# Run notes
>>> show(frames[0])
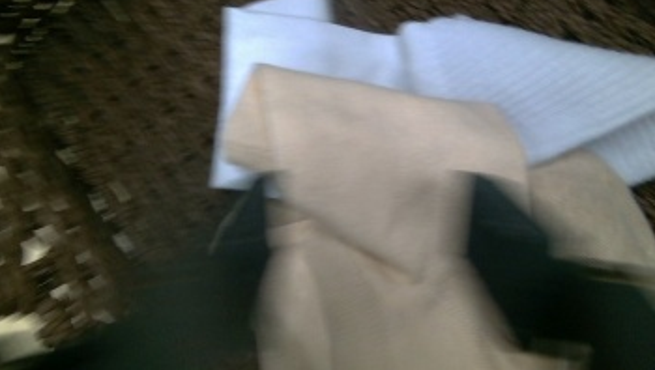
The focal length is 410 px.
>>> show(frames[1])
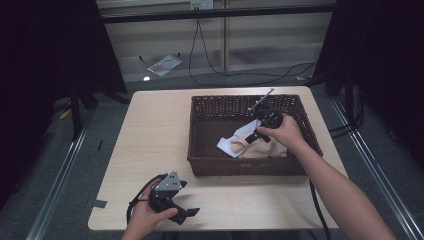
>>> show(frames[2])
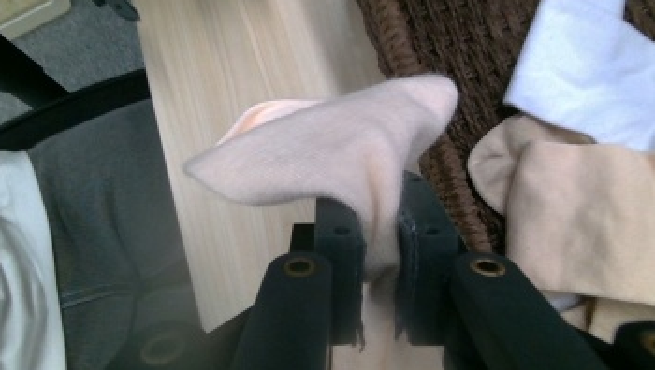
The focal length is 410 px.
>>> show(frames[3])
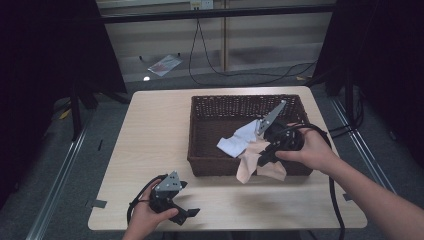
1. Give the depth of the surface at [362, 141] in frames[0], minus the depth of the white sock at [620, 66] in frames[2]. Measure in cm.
-11.7 centimeters
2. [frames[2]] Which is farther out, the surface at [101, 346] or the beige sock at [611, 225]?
the surface at [101, 346]
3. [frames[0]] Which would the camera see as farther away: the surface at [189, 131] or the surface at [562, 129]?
the surface at [189, 131]
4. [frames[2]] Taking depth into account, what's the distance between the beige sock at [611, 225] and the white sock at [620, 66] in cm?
about 10.0 centimeters
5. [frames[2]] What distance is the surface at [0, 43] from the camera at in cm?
about 45.5 centimeters
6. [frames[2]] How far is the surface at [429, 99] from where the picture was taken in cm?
about 12.5 centimeters
